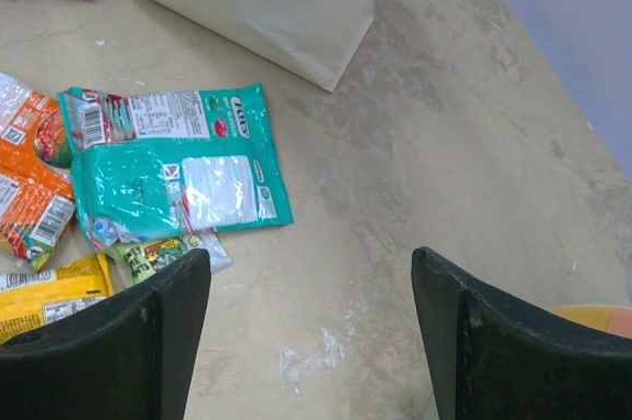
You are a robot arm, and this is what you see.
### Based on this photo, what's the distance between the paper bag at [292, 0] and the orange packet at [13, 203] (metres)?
Close to 0.265 m.

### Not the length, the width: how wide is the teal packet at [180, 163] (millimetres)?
168 mm, roughly.

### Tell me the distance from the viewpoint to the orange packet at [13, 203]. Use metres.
It's roughly 0.311 m from the lens.

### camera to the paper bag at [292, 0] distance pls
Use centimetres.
It's 35.3 cm away.

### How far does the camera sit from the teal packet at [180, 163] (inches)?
Its depth is about 13.8 in.

